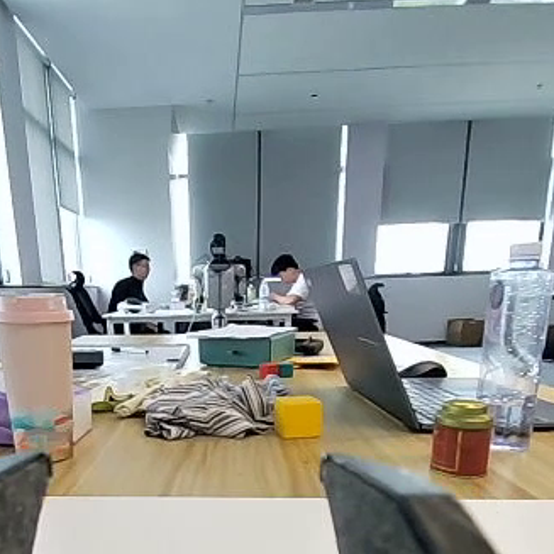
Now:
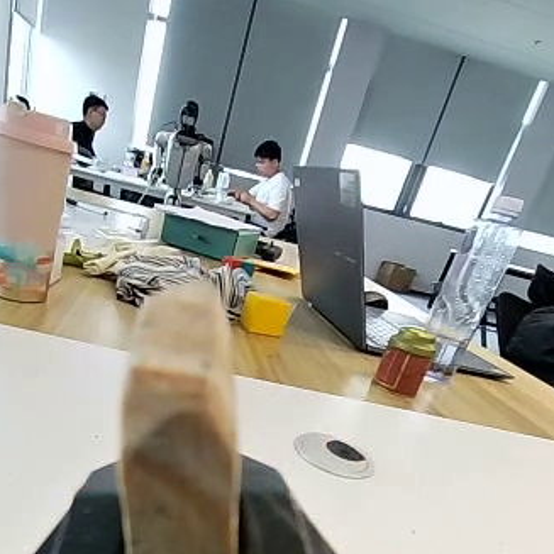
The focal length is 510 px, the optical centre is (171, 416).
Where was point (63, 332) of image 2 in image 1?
[78, 489]
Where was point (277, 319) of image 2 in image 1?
[310, 420]
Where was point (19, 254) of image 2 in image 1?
[36, 421]
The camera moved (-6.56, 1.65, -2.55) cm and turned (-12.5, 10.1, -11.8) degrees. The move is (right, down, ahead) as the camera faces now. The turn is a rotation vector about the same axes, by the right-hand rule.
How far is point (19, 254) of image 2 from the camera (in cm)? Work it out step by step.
In image 1: (36, 421)
Lens distortion: small
Without the rotation = (36, 421) rotated by (12.5, -10.1, 11.8) degrees = (-57, 264)
Parallax in x = -57 - 19 = -76 px
Pixels from centre = -57 - 171 = -228 px
Depth = (focal length * move right - pixels from centre * move ahead) / parallax = (510 * (-6.56) - (-228) * (-2.55)) / (-76) = (-3345.6 - 581.4) / (-76) = -3927 / (-76) = 51.7 cm
